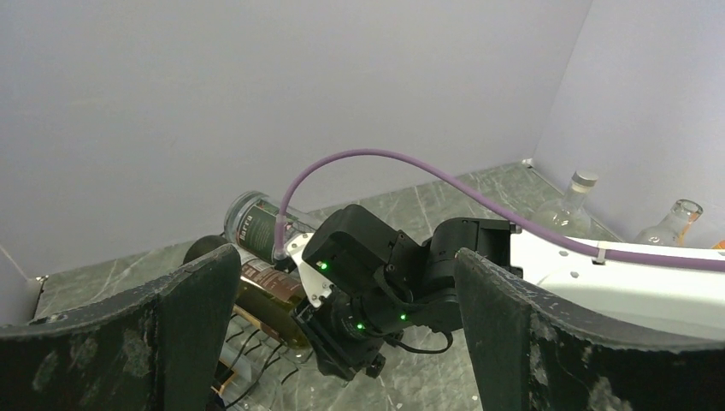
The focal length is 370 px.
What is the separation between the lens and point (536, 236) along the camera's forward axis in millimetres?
281

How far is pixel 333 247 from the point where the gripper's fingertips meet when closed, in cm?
15.0

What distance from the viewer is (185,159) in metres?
0.662

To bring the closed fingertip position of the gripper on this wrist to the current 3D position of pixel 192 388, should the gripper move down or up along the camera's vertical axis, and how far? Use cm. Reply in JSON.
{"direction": "down", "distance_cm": 3.4}

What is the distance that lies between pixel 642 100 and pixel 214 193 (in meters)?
0.874

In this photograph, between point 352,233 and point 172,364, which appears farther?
point 352,233

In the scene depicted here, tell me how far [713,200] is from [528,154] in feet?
1.373

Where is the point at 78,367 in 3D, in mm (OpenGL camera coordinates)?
(-48, -27, -61)

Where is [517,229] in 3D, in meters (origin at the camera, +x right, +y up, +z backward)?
(0.124, -0.017, -0.292)

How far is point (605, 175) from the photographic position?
0.844m

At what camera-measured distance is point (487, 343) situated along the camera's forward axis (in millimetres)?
111

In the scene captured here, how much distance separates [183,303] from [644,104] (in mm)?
911

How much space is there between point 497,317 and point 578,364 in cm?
3.8

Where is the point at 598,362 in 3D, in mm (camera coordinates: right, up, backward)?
(39, -26, -61)

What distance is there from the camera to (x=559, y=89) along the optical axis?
0.903m

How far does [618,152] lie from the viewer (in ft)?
2.630

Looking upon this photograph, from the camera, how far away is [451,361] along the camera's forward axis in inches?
22.81

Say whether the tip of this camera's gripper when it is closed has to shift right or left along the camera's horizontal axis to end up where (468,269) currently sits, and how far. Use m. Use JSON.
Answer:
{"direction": "right", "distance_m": 0.044}

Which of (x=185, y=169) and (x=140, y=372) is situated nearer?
(x=140, y=372)

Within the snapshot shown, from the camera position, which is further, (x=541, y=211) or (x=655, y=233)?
(x=541, y=211)

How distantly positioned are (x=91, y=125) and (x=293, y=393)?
51.5 centimetres

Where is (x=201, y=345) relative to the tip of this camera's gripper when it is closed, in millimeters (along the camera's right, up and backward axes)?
(-42, -24, 39)

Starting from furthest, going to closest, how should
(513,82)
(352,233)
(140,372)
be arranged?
(513,82), (352,233), (140,372)

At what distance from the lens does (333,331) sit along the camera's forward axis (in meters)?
0.380

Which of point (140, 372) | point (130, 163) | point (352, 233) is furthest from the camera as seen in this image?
point (130, 163)

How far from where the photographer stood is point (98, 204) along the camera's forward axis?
65.0cm

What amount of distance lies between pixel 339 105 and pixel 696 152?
664mm
